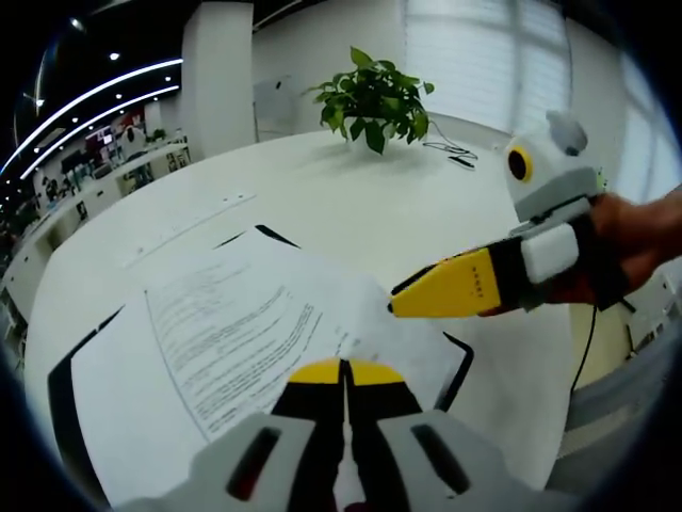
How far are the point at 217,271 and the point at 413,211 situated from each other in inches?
12.26

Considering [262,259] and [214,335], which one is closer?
[214,335]

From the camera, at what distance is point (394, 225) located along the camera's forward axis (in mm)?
326

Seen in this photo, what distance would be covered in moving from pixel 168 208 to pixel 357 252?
1.474ft

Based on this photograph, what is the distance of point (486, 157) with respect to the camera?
965mm

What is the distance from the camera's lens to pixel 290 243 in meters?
0.286

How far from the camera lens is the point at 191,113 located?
5.791ft

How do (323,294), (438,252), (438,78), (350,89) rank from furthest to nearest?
1. (438,78)
2. (350,89)
3. (438,252)
4. (323,294)

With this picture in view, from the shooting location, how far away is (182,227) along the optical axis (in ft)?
1.061

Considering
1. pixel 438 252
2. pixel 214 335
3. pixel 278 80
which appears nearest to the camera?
pixel 214 335

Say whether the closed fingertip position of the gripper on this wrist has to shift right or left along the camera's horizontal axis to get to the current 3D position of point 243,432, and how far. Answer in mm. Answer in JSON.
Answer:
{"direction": "left", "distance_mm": 33}

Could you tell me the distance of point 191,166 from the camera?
2.292 ft

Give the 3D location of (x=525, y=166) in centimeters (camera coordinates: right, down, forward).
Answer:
(12.8, -6.3, 10.9)

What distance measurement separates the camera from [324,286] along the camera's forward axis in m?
0.217

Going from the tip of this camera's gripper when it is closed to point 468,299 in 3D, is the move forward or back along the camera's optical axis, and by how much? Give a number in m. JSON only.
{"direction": "back", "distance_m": 0.019}

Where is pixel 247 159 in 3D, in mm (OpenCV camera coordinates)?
(-333, -336, 680)

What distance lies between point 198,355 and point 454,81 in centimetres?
243.3

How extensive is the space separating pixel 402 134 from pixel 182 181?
2.454ft

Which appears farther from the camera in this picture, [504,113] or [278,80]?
[278,80]

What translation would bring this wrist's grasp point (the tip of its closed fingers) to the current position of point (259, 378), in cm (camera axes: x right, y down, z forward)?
(-6.6, 3.2, 2.5)

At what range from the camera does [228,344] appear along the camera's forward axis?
161 mm

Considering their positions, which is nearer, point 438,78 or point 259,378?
point 259,378

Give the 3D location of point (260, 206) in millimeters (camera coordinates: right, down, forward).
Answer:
(-148, -89, 375)

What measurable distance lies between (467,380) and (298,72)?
326.4 centimetres

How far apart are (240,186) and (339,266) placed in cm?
36.1

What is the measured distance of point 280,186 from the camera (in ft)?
1.474

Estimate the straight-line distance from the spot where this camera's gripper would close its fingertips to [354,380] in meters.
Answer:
0.032
